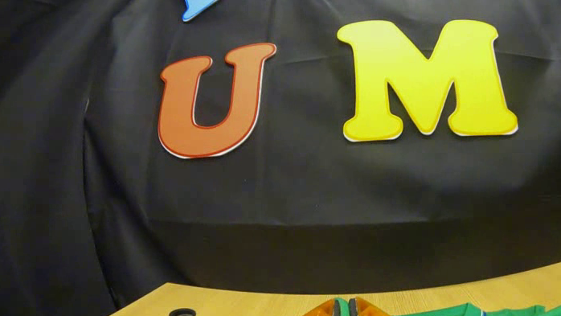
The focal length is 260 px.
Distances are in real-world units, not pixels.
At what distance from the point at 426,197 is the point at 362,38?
0.377 meters

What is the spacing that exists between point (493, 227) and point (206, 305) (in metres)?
0.585

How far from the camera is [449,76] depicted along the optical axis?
0.386m

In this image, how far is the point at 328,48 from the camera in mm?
489

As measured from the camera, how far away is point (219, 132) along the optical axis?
527 mm

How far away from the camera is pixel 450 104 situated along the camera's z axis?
385mm

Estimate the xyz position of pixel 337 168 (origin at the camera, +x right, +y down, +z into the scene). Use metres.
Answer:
(0.099, 0.020, 0.438)

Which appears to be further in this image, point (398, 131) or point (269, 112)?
point (269, 112)

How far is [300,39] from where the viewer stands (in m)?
0.516

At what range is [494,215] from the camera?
32.5 centimetres

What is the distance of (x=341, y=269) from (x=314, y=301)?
9.0cm

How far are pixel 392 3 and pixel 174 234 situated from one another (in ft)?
2.450

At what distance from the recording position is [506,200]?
1.042ft

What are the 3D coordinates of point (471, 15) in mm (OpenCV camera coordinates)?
(372, -385, 370)

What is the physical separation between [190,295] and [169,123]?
43.2 cm

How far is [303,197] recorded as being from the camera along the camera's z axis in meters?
0.446

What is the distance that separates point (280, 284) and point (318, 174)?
0.256 meters

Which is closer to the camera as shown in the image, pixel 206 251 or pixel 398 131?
pixel 398 131

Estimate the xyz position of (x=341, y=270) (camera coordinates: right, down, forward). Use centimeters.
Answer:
(10.1, 23.0, 41.2)

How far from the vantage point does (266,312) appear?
0.394 metres

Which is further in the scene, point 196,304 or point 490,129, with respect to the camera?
point 196,304
